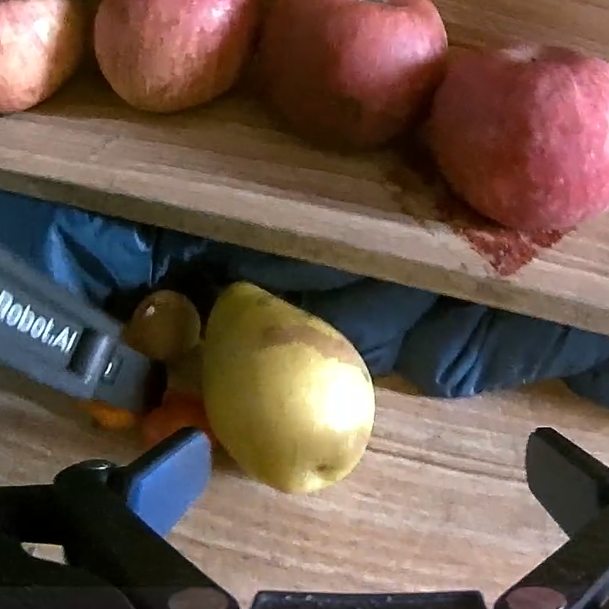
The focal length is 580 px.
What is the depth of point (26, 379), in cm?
20.0
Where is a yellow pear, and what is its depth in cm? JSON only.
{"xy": [286, 387], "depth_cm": 16.0}
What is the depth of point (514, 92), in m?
0.152
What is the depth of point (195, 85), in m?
0.192
